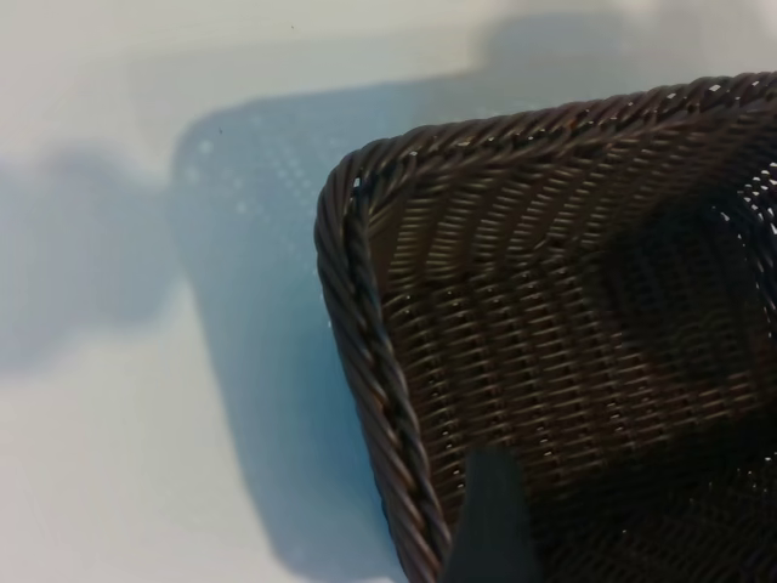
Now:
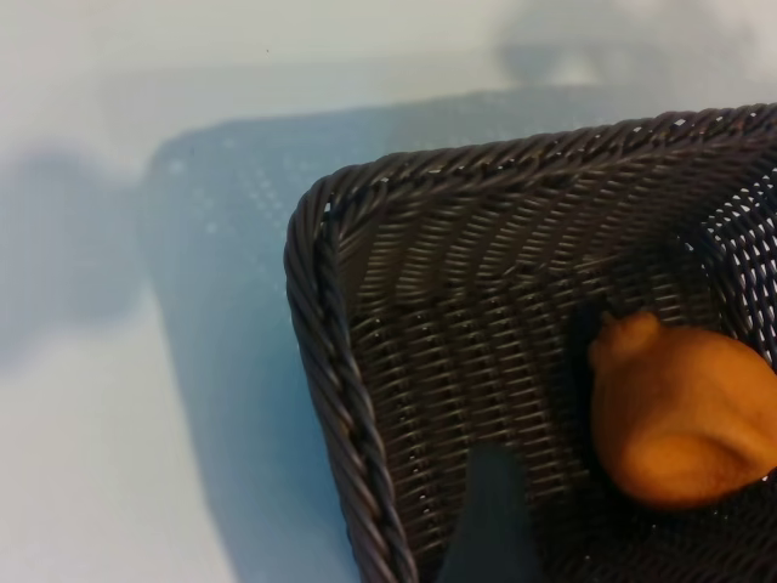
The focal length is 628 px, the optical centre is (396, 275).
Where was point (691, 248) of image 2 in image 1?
[727, 218]
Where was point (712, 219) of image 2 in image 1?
[748, 187]
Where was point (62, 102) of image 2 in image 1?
[91, 86]
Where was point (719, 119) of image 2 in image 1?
[755, 84]
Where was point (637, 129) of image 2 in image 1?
[672, 95]
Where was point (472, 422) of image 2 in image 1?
[506, 397]
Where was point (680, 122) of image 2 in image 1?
[715, 87]
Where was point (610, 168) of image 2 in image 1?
[643, 136]
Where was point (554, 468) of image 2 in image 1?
[589, 442]
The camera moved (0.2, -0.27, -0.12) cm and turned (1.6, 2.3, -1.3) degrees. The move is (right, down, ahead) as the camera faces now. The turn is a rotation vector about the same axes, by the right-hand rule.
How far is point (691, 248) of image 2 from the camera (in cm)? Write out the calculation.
Same point in image 1: (727, 218)
Lens distortion: small
Corrected for the turn = (727, 218) rotated by (-1.6, -2.3, 1.3) degrees = (696, 244)
Shift in x = 696 - 691 = 5 px, too small to triangulate
Depth by eye ≈ 37.7 cm
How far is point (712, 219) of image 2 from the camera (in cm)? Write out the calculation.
Same point in image 1: (748, 187)
Lens distortion: small
Corrected for the turn = (748, 187) rotated by (-1.6, -2.3, 1.3) degrees = (716, 214)
Shift in y = 214 - 219 = -5 px, too small to triangulate
Depth by eye ≈ 36.7 cm
